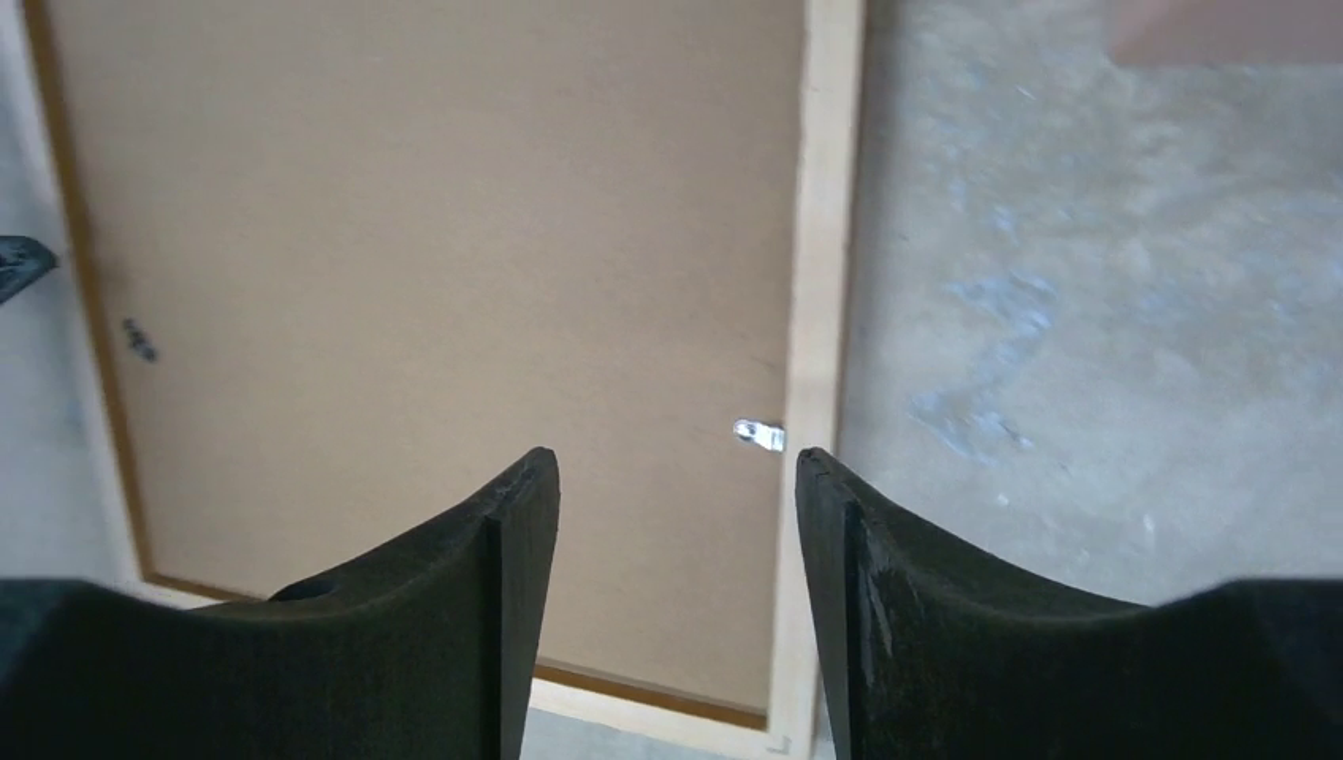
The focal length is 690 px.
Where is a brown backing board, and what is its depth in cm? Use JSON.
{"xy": [441, 201], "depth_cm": 24.7}
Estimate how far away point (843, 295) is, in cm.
20.7
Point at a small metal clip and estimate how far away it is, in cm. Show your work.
Pixel: (762, 434)
Edges: (733, 427), (785, 441)
Span in pixels = sqrt((785 - 733)^2 + (441 - 427)^2) = 54 px
True span: about 1.8 cm
Distance = focal length * true span / span in pixels = 690 * 1.8 / 54 = 23.0 cm
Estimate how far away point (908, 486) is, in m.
0.222
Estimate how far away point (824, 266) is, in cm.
20.5
